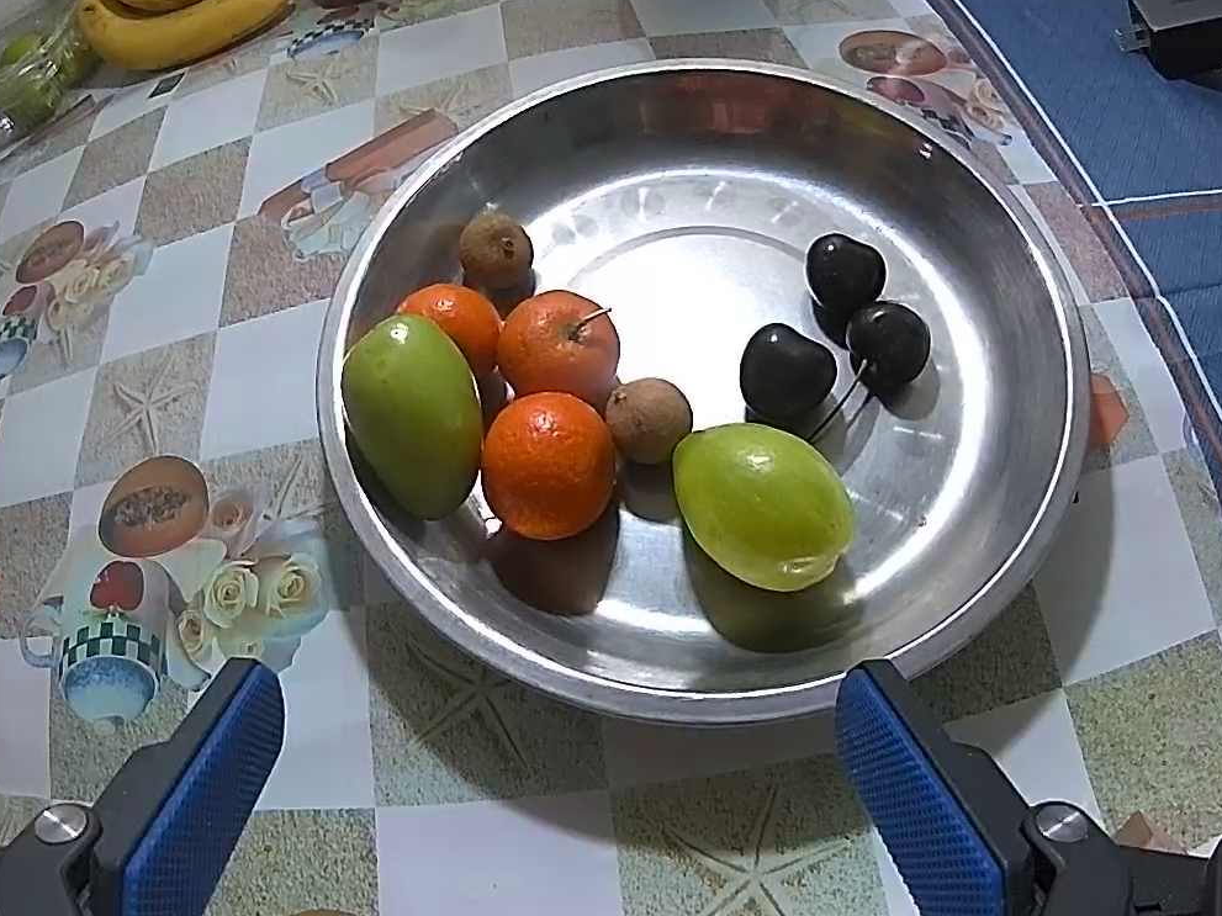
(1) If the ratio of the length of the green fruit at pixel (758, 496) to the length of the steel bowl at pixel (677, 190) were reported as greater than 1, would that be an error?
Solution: Yes
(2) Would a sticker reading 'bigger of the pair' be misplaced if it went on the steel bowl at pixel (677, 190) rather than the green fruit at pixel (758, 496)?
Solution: No
